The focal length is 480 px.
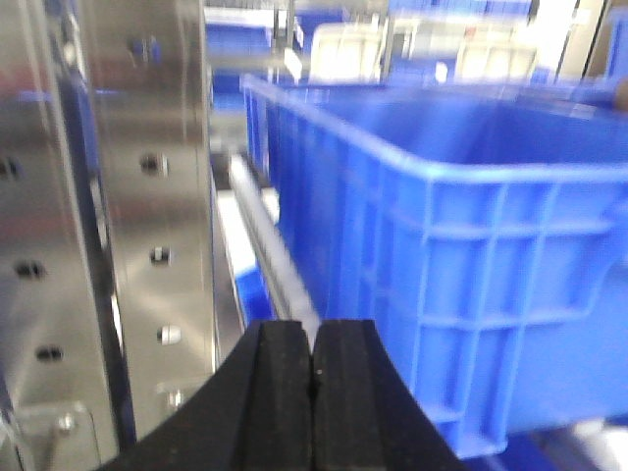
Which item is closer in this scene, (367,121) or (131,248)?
(131,248)

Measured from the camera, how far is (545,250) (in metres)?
0.245

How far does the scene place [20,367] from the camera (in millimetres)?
252

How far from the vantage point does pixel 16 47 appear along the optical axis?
18.4 cm

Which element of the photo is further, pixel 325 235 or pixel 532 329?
pixel 325 235

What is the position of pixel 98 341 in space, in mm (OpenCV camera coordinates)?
(-107, 66, 254)

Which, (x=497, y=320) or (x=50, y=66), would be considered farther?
(x=497, y=320)

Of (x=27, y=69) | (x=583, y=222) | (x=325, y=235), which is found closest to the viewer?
(x=27, y=69)

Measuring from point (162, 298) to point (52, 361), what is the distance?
6.4cm

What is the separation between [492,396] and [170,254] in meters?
0.195

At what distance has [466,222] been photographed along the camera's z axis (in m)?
0.217

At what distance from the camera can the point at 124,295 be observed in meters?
0.253

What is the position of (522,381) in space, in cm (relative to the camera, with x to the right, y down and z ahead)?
(12.5, 9.6, 28.1)

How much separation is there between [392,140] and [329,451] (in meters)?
0.620

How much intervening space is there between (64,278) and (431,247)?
17.7 cm

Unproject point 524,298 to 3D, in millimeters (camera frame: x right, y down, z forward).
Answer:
(114, 44, 252)

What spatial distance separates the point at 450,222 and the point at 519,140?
1.602ft

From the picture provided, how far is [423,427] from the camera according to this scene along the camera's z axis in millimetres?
76

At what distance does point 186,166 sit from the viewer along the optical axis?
0.233 metres

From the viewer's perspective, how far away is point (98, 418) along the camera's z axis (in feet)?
0.899

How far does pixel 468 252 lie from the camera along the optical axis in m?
0.234

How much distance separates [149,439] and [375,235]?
0.205 metres

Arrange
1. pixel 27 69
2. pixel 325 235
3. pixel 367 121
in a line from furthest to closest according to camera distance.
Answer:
pixel 367 121 → pixel 325 235 → pixel 27 69
